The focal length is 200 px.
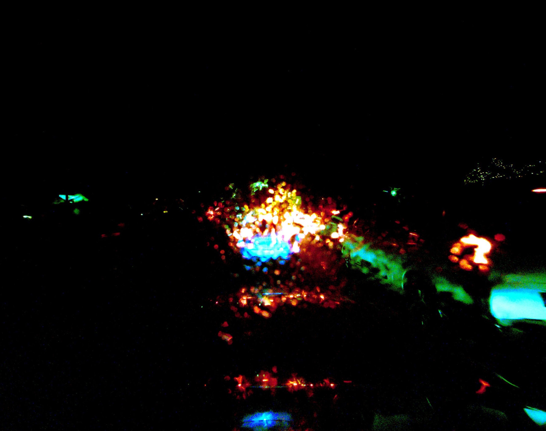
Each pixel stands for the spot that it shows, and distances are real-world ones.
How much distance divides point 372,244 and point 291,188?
46347mm

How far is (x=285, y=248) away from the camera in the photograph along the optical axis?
5700mm

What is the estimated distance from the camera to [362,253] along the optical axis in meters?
4.46

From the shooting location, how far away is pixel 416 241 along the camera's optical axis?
2.79 m

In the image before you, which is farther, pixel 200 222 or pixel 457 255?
pixel 200 222

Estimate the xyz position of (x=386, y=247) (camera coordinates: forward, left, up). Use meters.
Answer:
(3.46, -1.85, -0.55)

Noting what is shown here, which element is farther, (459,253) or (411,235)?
(411,235)

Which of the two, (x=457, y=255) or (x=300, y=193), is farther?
(x=300, y=193)

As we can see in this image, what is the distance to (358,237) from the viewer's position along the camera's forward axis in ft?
15.5

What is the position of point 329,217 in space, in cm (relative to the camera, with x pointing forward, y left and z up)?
(983, -252, -14)

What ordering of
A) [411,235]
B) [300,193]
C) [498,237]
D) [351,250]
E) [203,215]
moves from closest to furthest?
1. [498,237]
2. [411,235]
3. [351,250]
4. [203,215]
5. [300,193]

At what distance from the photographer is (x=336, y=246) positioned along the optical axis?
982 centimetres

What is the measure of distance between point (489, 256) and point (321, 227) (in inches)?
308

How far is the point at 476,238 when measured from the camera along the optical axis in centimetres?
208

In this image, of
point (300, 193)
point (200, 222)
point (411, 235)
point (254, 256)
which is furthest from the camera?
point (300, 193)

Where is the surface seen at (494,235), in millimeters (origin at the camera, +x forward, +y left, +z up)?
(2012, -2139, -209)

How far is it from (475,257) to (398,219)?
126 cm

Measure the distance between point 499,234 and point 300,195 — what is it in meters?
48.3

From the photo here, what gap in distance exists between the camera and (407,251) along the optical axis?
2.92m

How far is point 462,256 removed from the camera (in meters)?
2.09

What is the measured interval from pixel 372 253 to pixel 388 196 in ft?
3.66

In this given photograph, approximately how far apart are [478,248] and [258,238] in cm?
446

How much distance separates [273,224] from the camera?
228 inches
